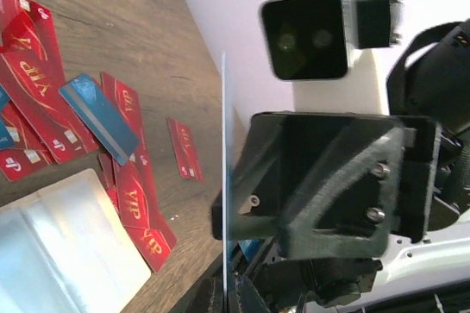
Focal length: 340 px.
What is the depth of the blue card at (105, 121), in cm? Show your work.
True size ~ 8.5 cm
Edges: (71, 81), (132, 153)
Apparent size = sqrt((132 - 71)**2 + (153 - 81)**2) = 94 px
Distance = focal length * true size / apparent size = 340 * 8.5 / 94 = 30.7 cm
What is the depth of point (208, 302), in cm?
7.4
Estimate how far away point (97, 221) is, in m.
0.264
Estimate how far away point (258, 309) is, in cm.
7.0
